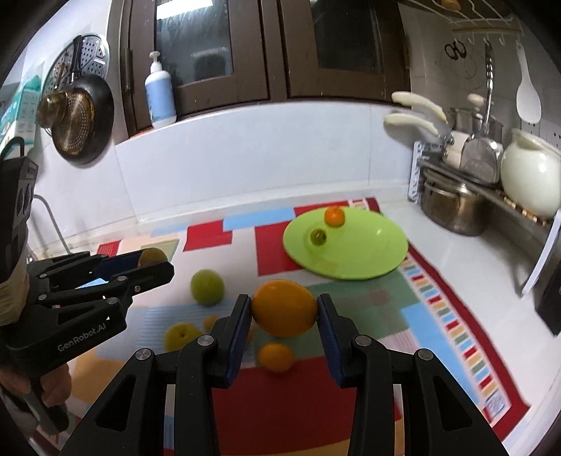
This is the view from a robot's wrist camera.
| pixel (262,255) vs pixel (178,231) farther | Pixel (178,231) |
| pixel (302,142) distance to camera | 42.4 cm |
| pixel (178,125) or pixel (333,339) farther away | Pixel (178,125) |
| pixel (438,311) compared to pixel (214,343), nearer | Pixel (214,343) |
